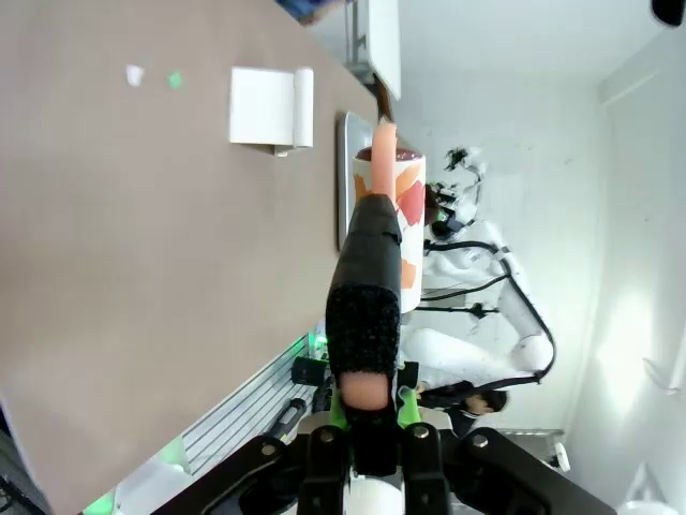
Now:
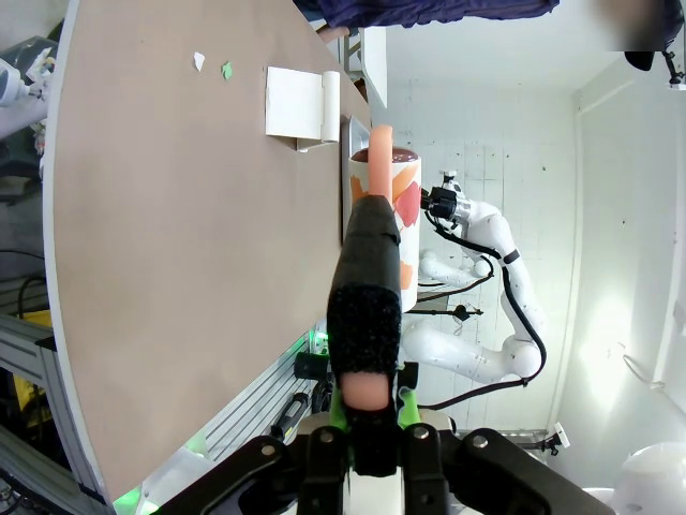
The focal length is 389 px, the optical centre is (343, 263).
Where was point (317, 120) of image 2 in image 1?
[289, 125]
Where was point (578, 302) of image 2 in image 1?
[599, 300]
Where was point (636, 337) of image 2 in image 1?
[655, 340]
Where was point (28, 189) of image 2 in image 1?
hidden
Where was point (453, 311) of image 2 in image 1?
[470, 309]
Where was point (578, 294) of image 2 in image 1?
[599, 293]
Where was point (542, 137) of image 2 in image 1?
[565, 131]
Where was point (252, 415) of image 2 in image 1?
[242, 423]
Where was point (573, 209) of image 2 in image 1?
[596, 205]
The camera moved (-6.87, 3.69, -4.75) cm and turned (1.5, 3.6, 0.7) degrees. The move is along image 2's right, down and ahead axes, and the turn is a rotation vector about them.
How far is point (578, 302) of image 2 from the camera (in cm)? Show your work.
Same point in image 1: (599, 300)
Lens distortion: too large to triangulate
Depth ≈ 362.4 cm
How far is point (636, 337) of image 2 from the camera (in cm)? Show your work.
Same point in image 1: (655, 340)
Lens distortion: too large to triangulate
Depth ≈ 230.7 cm
